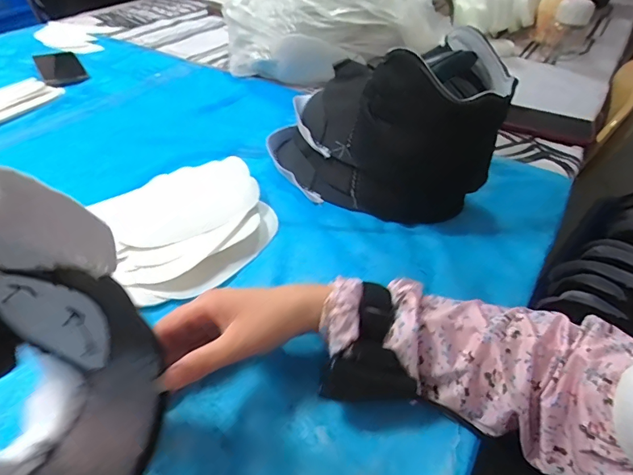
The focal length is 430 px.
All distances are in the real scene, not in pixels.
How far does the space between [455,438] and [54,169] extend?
568mm

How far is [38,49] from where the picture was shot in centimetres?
85.4

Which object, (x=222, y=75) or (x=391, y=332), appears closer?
(x=391, y=332)

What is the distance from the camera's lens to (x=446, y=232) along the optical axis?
494 mm

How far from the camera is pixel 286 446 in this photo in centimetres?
31.8

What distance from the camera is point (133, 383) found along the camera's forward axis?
29.7 centimetres

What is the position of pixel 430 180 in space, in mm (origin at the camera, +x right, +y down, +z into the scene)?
(131, -65, 487)

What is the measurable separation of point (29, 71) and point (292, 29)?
1.653ft

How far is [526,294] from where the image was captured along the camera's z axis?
428 mm

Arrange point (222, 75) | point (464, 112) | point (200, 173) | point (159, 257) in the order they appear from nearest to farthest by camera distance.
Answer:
point (464, 112) < point (159, 257) < point (200, 173) < point (222, 75)

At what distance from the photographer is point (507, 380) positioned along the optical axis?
308mm

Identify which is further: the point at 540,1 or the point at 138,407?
the point at 540,1

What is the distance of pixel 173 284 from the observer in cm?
41.7

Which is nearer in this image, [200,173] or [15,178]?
[15,178]

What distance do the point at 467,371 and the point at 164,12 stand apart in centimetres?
110.6

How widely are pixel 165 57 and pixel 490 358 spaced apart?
2.661 feet

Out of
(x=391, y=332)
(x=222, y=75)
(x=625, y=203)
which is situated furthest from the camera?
(x=625, y=203)

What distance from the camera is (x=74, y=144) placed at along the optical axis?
614 millimetres

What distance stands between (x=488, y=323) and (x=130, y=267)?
13.04 inches

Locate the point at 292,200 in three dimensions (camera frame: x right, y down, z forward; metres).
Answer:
(-0.030, -0.046, 0.530)

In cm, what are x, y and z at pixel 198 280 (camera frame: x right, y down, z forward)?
(-11.8, 4.3, 42.6)

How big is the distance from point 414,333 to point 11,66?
90.4 centimetres

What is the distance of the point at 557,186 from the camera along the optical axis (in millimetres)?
541
